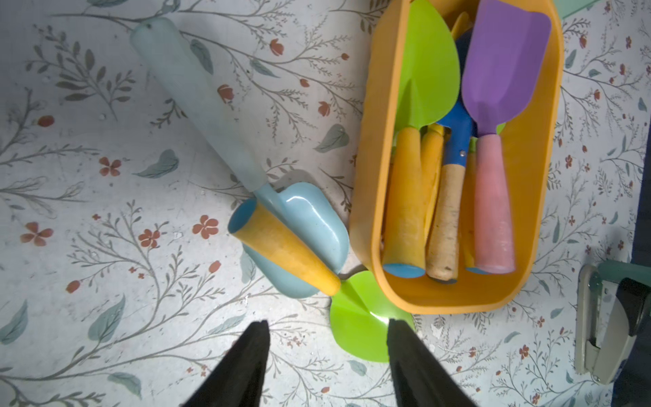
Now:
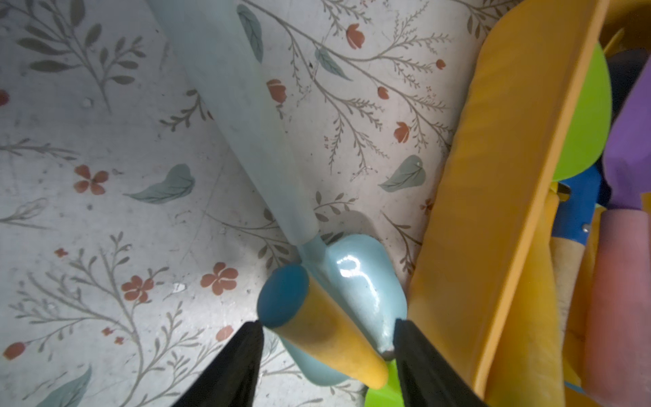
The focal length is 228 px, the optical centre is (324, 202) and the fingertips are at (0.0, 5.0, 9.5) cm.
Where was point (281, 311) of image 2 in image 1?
[240, 222]
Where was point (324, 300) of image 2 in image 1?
[270, 216]
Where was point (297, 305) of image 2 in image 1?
[249, 216]
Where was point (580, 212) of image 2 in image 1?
[458, 143]
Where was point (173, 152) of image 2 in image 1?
[161, 142]
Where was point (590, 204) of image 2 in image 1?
[466, 137]
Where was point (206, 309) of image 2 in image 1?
[199, 249]
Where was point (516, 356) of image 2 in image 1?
[392, 226]
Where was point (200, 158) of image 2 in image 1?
[180, 144]
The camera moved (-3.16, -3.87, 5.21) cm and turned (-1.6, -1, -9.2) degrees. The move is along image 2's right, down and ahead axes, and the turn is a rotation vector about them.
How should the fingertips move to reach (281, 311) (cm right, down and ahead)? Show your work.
In image 1: (240, 222)
Lens distortion: small
Without the rotation = (240, 222) rotated by (1.6, 1, 9.2) degrees = (243, 202)
Parallax in y = 202 - 311 = -109 px
Pixels from centre = 202 - 202 = 0 px
Depth = (focal length · move down - pixels from centre · move ahead) / parallax = (228 · (-3.87) - 0 · 5.21) / (-109) = (-882.36 - 0) / (-109) = -882.36 / (-109) = 8.1 cm
Right of the camera ≈ -1.5 cm
Down from the camera ≈ 3.6 cm
Offset = (right, down, depth) - fingertips = (-1.5, 3.6, 8.1) - (0.0, 5.0, 9.5) = (-1.5, -1.4, -1.4) cm
Between the fingers? no
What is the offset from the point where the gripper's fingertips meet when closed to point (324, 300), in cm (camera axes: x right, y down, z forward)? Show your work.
In image 1: (270, 216)
Lens distortion: small
Without the rotation = (270, 216) rotated by (1.6, 1, 9.2) degrees = (273, 201)
Parallax in y = 201 - 300 = -99 px
Pixels from centre = 201 - 202 = -1 px
Depth = (focal length · move down - pixels from centre · move ahead) / parallax = (228 · (-3.87) - (-1) · 5.21) / (-99) = (-882.36 - (-5.21)) / (-99) = -877.15 / (-99) = 8.9 cm
Right of the camera ≈ 0.0 cm
Down from the camera ≈ 3.5 cm
Offset = (right, down, depth) - fingertips = (0.0, 3.5, 8.9) - (0.0, 5.0, 9.5) = (0.0, -1.5, -0.6) cm
Between the fingers? maybe
